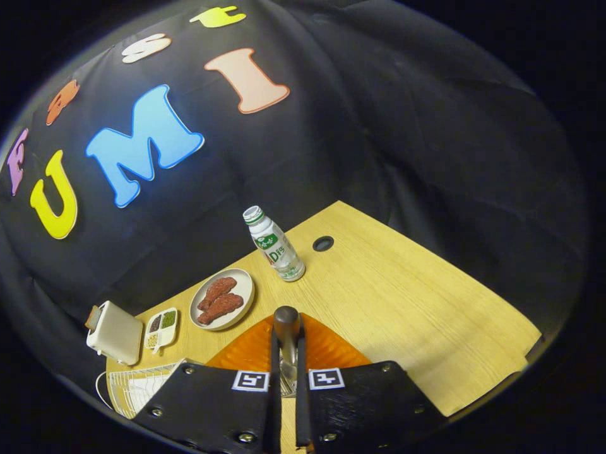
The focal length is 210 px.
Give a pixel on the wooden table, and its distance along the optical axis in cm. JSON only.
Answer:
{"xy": [403, 302], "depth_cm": 28.0}

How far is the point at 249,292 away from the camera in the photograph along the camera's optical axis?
43.4 cm

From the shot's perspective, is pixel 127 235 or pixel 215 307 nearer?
pixel 215 307

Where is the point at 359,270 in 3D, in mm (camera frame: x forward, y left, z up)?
(385, -111, -97)

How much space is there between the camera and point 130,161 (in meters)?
0.413

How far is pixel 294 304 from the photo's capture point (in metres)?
0.373

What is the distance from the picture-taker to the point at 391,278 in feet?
1.099

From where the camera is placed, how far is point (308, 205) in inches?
26.06

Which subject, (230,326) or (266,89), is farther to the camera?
(266,89)

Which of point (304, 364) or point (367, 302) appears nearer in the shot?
point (304, 364)

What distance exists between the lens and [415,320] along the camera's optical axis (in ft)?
0.795

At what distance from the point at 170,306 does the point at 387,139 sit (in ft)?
3.081

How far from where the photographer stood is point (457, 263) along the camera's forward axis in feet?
1.892

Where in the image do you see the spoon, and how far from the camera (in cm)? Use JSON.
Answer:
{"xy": [287, 334], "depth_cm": 10.0}

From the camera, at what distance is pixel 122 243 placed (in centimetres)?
47.3

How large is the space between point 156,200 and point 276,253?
1.363 ft

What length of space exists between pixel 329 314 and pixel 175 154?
58.7cm

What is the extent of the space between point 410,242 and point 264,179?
1.422 ft

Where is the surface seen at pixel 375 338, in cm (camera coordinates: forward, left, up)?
(24.7, -10.9, -18.5)

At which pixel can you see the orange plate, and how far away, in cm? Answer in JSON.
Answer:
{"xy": [258, 350], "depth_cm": 8.8}
